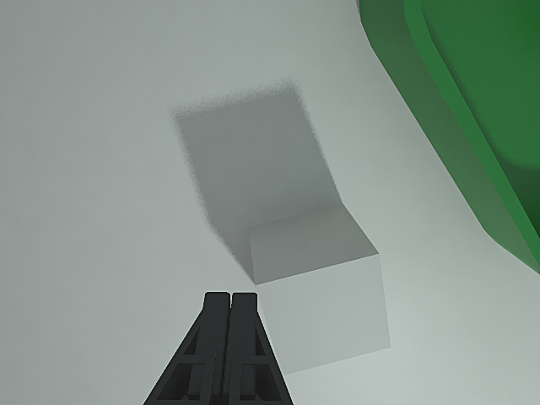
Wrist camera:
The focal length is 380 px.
fingertips—the block at 319,288 distance?

About 6.1 cm.

In 3D, how far are the fingertips from the spot at pixel 199,104?

About 11.3 cm.

How far is the spot at pixel 43,85 from the end effector fingertips?

About 14.5 cm.

How far must I translate sideways so my jaws align with the spot at pixel 518,268?

18.4 cm to the right.

Ignoring left-right and up-down, how far ahead of the fingers along the gripper's axis is the spot at pixel 518,268?

About 10.4 cm.

